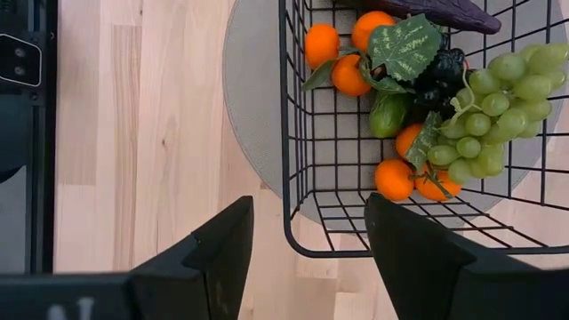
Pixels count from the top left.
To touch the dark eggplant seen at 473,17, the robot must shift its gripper 15.7 centimeters to the right, 8.6 centimeters up and 18.4 centimeters forward.
